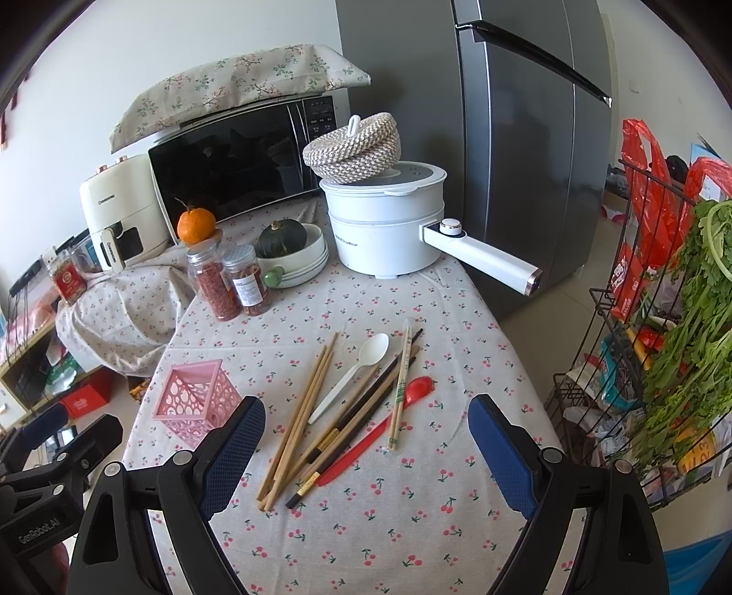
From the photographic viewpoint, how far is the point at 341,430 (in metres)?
0.309

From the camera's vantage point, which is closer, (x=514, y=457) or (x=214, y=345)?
(x=514, y=457)

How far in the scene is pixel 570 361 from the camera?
0.690m

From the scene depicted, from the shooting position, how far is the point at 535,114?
421 mm

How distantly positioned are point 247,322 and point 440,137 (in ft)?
1.863

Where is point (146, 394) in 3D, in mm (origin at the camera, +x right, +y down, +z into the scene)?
(-383, 124, 363)

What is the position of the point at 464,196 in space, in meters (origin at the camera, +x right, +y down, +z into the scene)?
(0.213, -0.278, 0.557)

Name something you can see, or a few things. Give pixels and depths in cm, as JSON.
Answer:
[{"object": "pale printed chopstick", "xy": [400, 386], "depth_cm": 33.6}, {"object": "white plastic spoon", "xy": [351, 375], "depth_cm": 35.8}, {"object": "red spoon", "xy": [387, 428], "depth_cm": 30.6}]

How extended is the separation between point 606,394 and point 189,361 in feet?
2.051

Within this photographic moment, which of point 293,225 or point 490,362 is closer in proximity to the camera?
point 490,362

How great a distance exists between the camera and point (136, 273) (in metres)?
0.534

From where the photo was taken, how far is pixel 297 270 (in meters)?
0.502

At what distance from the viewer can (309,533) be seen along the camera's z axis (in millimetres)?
218

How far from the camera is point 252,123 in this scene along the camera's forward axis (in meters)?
0.472

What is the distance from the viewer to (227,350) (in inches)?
16.79

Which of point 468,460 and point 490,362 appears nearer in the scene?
point 468,460

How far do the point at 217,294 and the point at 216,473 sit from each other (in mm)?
445

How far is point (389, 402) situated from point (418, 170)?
0.418 meters
